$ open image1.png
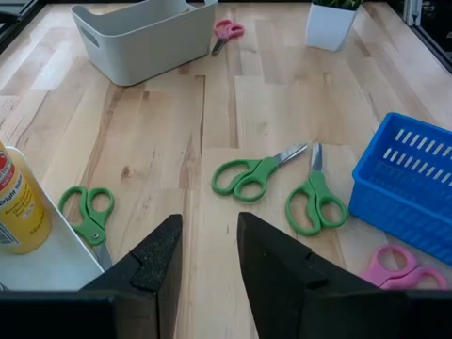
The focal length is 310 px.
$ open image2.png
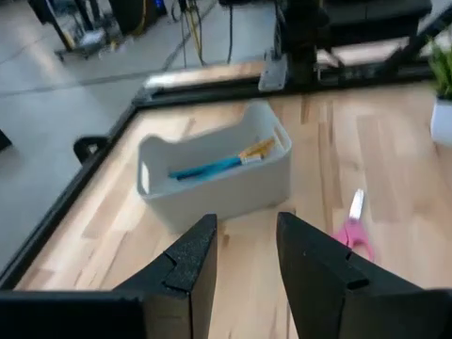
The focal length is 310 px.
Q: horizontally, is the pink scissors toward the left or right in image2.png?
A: Right.
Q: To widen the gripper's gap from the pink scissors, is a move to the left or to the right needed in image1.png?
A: Left.
